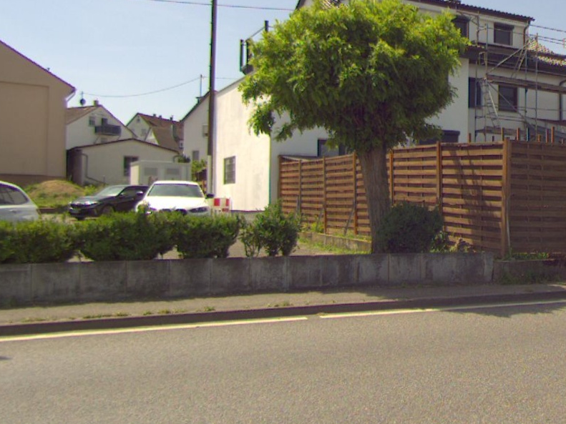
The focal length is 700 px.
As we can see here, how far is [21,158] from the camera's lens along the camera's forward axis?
53119mm

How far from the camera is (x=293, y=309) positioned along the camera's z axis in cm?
856

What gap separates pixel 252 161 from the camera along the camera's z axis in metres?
22.7

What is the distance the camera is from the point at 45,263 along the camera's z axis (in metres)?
9.27

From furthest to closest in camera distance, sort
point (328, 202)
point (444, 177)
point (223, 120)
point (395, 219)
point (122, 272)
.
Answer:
1. point (223, 120)
2. point (328, 202)
3. point (444, 177)
4. point (395, 219)
5. point (122, 272)

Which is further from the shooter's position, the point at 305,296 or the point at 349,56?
the point at 349,56

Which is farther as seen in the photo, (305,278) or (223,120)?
(223,120)

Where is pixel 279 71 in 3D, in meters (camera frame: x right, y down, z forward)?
(-0.02, -1.96, 10.47)

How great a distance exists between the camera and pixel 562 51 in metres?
29.3

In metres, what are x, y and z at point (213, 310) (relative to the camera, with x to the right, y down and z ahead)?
(-0.73, 1.06, 8.36)

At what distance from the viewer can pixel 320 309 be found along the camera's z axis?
337 inches

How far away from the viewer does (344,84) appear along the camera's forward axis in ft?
32.4

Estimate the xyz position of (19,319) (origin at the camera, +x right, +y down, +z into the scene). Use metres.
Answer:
(-2.55, 1.03, 7.95)

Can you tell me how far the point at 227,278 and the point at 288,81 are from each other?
2854 millimetres

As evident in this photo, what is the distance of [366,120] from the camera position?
10897 mm

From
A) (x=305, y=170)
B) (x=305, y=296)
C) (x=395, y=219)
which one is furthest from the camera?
(x=305, y=170)

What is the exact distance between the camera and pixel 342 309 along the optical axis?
334 inches

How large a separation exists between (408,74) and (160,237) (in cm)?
408

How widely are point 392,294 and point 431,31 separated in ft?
12.9

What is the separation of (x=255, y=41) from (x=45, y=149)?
45.3 m

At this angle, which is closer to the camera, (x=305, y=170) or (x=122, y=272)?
(x=122, y=272)

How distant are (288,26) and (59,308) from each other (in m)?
5.07

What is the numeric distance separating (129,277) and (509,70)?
24067 mm
